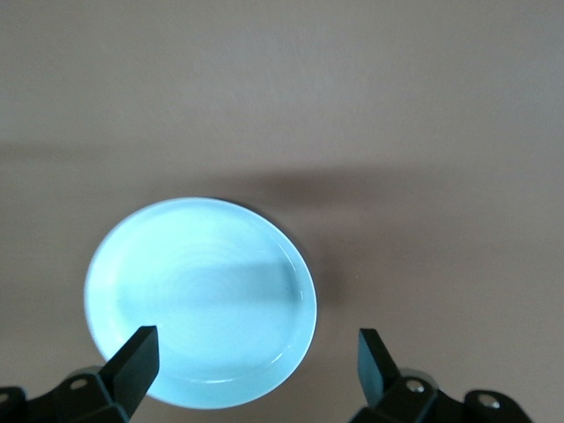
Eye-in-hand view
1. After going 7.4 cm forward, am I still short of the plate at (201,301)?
yes
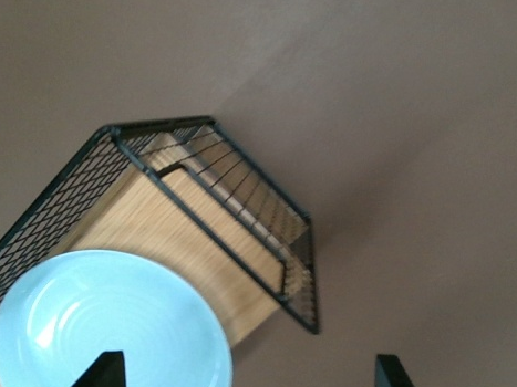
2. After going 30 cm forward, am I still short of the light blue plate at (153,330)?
no
